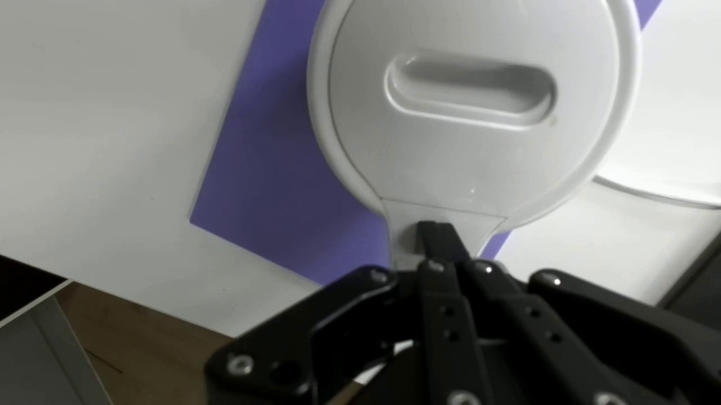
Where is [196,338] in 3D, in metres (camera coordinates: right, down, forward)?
(-0.516, 0.415, 1.281)

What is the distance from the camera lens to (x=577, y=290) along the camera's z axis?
4.49 inches

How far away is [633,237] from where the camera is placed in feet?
1.122

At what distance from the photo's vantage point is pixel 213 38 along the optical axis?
1.073 ft

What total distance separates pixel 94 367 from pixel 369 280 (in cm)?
160.3

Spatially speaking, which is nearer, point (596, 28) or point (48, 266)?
point (596, 28)

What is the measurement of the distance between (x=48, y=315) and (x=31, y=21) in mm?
1259

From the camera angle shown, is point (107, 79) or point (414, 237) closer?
point (414, 237)

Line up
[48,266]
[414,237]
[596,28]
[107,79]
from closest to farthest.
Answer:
[596,28]
[414,237]
[107,79]
[48,266]

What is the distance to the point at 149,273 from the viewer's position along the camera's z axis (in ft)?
1.307

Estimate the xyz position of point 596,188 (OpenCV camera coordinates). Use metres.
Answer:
(0.188, -0.013, 0.333)

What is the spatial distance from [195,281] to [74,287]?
3.745 feet

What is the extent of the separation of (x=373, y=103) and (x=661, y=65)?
0.880ft

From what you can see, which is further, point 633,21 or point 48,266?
point 48,266

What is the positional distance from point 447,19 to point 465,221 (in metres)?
0.075

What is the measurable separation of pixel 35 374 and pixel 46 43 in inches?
50.76

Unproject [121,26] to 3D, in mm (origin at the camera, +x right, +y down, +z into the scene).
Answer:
(-193, -143, 331)

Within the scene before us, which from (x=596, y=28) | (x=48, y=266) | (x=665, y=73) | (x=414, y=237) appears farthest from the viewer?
(x=48, y=266)

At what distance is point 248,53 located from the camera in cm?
32.8

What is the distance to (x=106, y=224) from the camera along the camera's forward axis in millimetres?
387

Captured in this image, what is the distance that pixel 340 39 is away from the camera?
149mm

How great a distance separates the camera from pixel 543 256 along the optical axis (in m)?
0.355

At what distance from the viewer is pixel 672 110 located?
0.311 m
